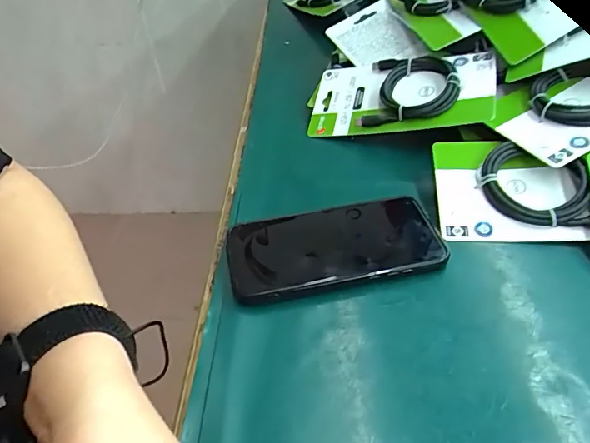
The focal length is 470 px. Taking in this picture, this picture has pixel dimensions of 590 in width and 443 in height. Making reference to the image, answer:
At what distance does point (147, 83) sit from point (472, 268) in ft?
3.742

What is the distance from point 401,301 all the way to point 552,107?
221mm

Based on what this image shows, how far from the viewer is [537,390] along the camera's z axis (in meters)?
0.278

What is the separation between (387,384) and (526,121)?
0.269m

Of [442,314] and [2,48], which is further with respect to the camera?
[2,48]

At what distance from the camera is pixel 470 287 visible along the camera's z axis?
0.335 metres

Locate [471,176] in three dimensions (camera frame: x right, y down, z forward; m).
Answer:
(0.148, -0.038, 0.398)

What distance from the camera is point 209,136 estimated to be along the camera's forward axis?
4.611 ft

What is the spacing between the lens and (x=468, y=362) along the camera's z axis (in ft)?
0.967

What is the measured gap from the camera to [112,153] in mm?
1459

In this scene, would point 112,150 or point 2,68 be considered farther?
point 112,150

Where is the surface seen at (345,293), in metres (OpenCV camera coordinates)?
(0.036, 0.051, 0.337)

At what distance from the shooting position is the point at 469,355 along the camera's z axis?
29.9 centimetres

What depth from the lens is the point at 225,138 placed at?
140.0cm

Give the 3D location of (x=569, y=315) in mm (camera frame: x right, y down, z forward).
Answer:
(182, 62, 314)

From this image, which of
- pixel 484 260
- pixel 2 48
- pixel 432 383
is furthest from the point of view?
pixel 2 48

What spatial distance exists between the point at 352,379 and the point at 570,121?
0.286 meters

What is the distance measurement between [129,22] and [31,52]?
318 mm

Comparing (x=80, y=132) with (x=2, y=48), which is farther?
(x=80, y=132)

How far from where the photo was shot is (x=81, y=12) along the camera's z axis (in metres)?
1.200

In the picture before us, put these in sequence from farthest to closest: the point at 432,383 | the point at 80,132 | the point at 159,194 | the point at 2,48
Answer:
the point at 159,194 > the point at 80,132 > the point at 2,48 > the point at 432,383

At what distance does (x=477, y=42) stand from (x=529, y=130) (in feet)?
0.521

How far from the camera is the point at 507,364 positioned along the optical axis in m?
0.292
